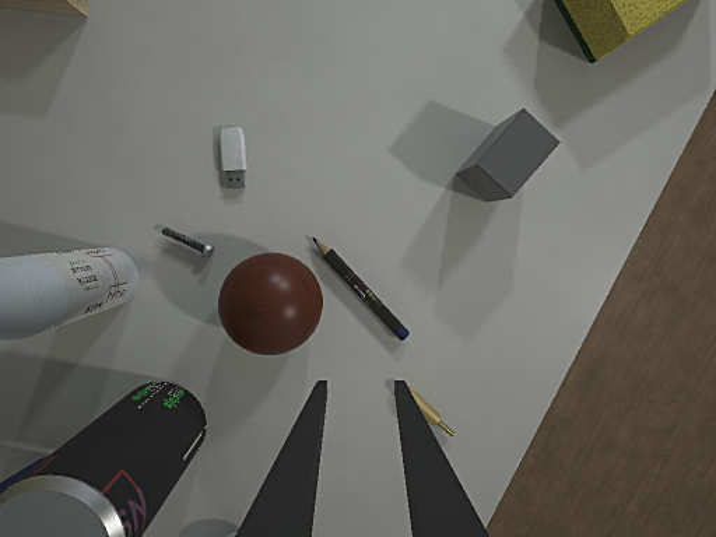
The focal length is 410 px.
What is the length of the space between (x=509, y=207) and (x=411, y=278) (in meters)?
0.088

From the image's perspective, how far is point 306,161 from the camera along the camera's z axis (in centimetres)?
29.1

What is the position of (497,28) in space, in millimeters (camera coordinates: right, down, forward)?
(97, -167, 285)

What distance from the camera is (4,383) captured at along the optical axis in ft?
0.989

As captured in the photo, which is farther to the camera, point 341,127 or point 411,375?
point 411,375

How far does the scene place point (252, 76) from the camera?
283mm

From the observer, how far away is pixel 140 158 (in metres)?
0.287

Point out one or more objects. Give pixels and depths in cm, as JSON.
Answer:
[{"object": "can", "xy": [109, 469], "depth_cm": 20.3}, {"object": "plug", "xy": [431, 413], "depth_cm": 30.3}, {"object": "block", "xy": [508, 157], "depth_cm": 24.7}, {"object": "pencil", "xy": [362, 291], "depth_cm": 29.3}, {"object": "bolt", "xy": [190, 242], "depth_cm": 28.7}, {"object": "bottle", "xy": [62, 288], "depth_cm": 21.7}]

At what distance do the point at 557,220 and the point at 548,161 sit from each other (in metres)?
0.043

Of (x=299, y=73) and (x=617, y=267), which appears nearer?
(x=299, y=73)

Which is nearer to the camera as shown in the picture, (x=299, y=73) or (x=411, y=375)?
(x=299, y=73)

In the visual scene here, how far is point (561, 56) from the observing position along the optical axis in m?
0.288

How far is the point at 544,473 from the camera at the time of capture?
1.172 m

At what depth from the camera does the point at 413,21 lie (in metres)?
0.283

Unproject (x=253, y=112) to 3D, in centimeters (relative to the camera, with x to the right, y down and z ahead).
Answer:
(-7.3, -10.9, 28.6)

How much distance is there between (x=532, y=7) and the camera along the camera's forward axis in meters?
0.284

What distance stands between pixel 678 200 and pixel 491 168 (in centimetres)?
116.1

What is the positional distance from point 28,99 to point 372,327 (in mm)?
287
